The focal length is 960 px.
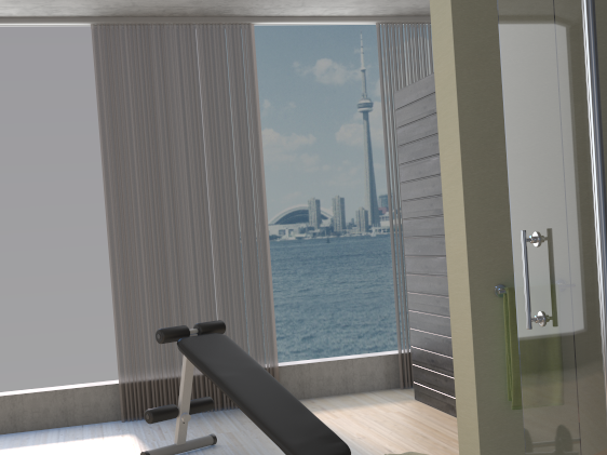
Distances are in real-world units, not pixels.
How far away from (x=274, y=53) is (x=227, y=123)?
31398mm

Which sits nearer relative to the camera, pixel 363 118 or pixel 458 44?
pixel 458 44

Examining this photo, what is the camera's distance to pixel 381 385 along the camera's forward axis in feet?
23.4

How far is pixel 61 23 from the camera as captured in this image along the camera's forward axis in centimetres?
660

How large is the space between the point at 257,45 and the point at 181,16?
31.6m

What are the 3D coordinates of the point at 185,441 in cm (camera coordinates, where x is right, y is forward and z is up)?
(-67, 548, -122)

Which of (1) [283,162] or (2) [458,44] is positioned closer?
(2) [458,44]

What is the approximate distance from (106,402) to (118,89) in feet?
7.10

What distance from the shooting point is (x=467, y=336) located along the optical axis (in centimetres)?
335

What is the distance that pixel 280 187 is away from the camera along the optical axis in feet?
124

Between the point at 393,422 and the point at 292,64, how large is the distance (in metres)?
32.4

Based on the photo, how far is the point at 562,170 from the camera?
267 cm

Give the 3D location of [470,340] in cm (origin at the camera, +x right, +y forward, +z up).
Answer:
(59, 332, -40)

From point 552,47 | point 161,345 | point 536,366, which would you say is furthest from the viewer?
point 161,345

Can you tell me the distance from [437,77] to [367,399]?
3.76 meters

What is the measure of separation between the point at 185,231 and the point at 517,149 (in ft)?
13.5

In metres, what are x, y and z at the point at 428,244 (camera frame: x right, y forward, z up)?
(0.81, 6.18, -0.11)

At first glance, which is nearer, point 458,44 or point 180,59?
point 458,44

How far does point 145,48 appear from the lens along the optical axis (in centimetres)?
677

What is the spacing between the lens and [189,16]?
6774 mm

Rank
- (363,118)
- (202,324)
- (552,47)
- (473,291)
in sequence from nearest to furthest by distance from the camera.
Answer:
(552,47)
(473,291)
(202,324)
(363,118)

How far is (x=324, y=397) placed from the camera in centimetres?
703

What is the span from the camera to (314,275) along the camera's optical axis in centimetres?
3730
